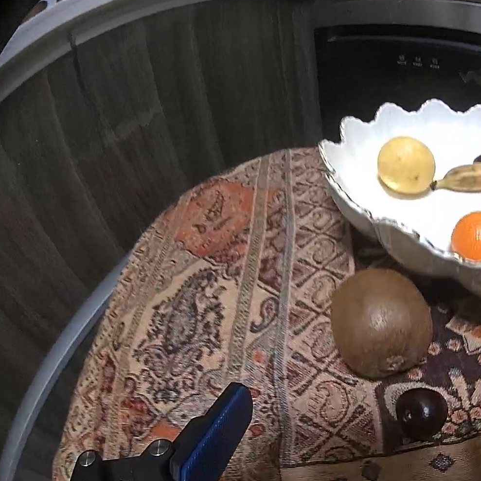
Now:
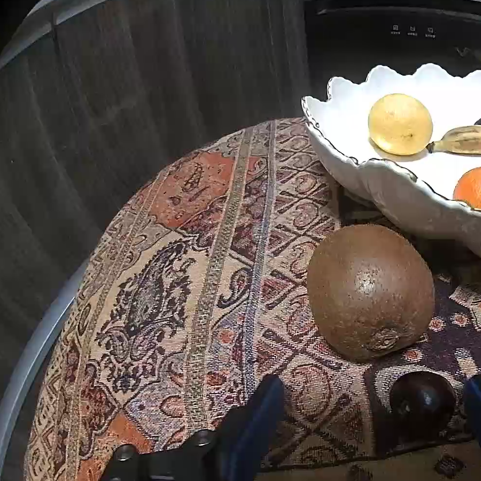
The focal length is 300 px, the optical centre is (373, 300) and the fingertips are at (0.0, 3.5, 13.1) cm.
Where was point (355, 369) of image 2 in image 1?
[368, 385]
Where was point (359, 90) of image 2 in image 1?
[368, 130]
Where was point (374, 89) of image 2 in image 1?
[382, 131]
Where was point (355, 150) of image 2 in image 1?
[368, 201]
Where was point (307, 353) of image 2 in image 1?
[329, 372]
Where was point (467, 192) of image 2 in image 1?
[462, 239]
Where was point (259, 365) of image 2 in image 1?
[289, 382]
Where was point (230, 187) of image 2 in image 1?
[252, 219]
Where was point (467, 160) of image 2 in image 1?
[466, 196]
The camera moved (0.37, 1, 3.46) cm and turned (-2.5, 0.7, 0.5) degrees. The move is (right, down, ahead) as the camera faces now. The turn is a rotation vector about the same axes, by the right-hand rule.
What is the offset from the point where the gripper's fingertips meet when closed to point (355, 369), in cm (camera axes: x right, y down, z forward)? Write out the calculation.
Same point in image 1: (368, 385)
Lens distortion: small
Corrected for the turn = (368, 385) rotated by (2.5, -0.7, -0.5) degrees = (365, 371)
Shift in x = 365 - 355 = 10 px
Pixels from centre = 365 - 373 = -8 px
Depth = (focal length · move right - pixels from centre · move ahead) / shift = (300 · 0.37 - (-8) · 3.46) / 10 = (111 - (-27.68)) / 10 = 138.68 / 10 = 13.9 cm
Right of the camera = (x - centre x) · depth / focal length = (355 - 373) · 13.9 / 300 = -0.8 cm
Down from the camera = (y - centre y) · depth / focal length = (369 - 300) · 13.9 / 300 = 3.2 cm
From the fingertips = (right, down, depth) - fingertips = (-0.8, 3.2, 13.9) - (0.0, 3.5, 13.1) = (-0.8, -0.3, 0.8) cm
Between the fingers? maybe
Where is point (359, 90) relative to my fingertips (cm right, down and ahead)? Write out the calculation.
Same point in image 1: (368, 130)
Lens distortion: too large to triangulate
Depth by eye ≈ 22.9 cm
Right of the camera ≈ -1.3 cm
Down from the camera ≈ -19.6 cm
From the fingertips = (right, down, depth) - fingertips = (-1.3, -19.6, 22.9) - (0.0, 3.5, 13.1) = (-1.3, -23.1, 9.8) cm
Between the fingers? no
